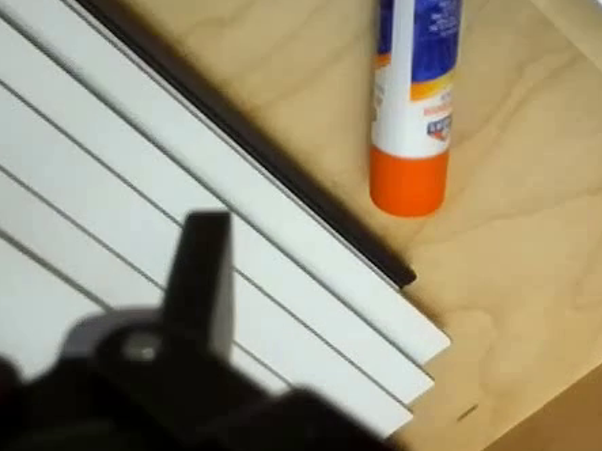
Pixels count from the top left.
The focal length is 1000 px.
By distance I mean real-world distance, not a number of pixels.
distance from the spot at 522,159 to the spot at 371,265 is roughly 0.07 metres
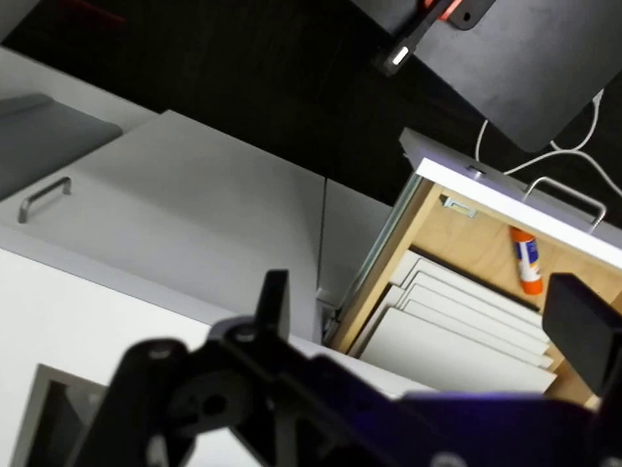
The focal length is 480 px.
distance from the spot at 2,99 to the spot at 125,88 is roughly 0.28 metres
